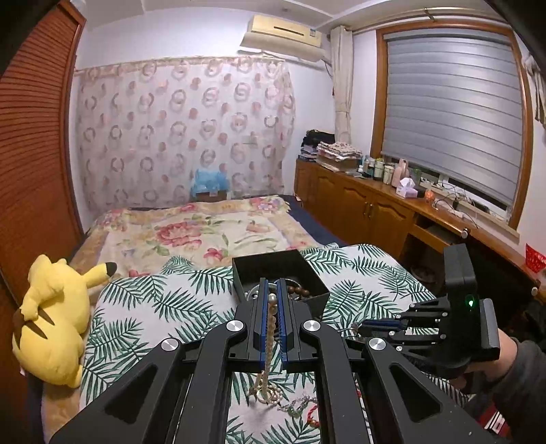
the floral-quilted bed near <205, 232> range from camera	1.13 m
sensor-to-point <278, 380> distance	0.23 m
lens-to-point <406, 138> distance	1.47 m
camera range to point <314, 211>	2.18 m
